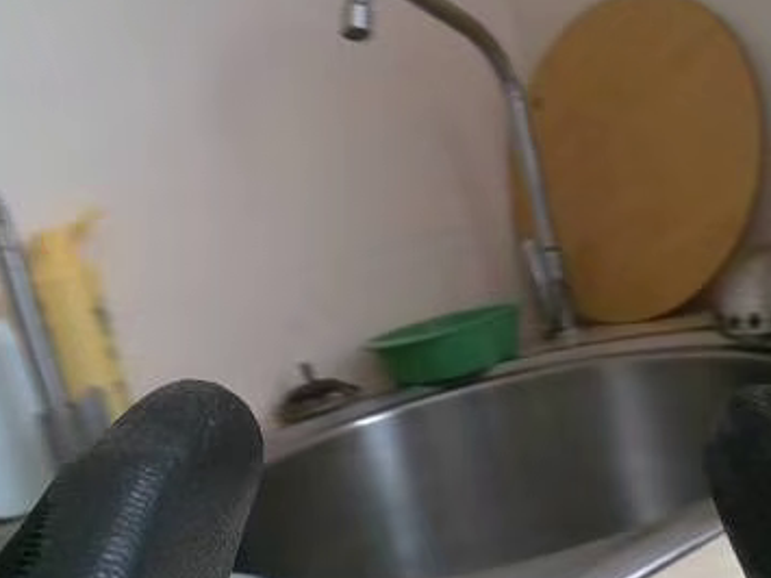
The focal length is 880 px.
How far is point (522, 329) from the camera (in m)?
0.813
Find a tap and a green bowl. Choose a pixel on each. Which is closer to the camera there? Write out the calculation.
Tap: pixel (359, 14), depth ≈ 63.2 cm
Green bowl: pixel (454, 346), depth ≈ 70.2 cm
Comparison: 63.2 < 70.2
Closer: tap
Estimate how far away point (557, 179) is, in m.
0.818
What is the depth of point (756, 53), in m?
0.668
